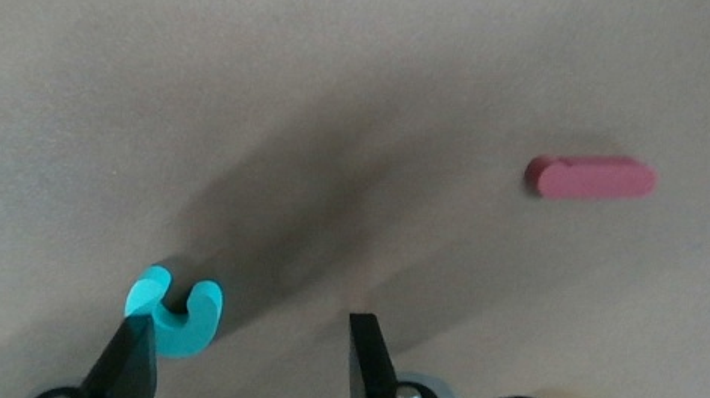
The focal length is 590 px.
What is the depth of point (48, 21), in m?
0.144
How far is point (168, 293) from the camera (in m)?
0.160
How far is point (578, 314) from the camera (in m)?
0.157
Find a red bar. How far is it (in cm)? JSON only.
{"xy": [588, 180], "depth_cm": 14.2}
